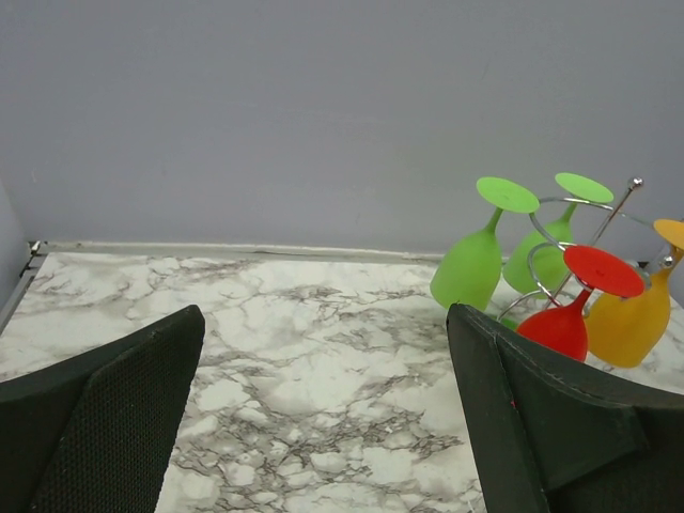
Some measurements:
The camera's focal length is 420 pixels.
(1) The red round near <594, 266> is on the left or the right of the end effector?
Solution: right
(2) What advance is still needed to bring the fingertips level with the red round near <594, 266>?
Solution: 17.3 cm
